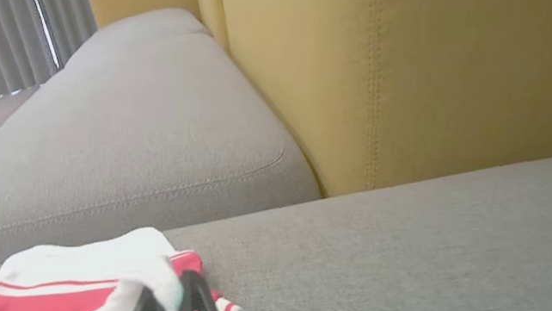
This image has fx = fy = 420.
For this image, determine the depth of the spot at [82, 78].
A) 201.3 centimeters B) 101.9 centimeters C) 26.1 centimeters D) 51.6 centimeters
B)
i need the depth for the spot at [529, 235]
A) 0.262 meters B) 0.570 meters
A)
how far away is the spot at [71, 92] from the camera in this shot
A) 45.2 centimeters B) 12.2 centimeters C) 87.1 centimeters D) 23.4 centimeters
C)
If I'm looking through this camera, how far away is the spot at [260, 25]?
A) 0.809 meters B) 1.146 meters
A)
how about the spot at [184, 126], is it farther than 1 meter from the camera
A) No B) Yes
A)
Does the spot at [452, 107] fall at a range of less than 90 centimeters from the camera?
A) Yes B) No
A)
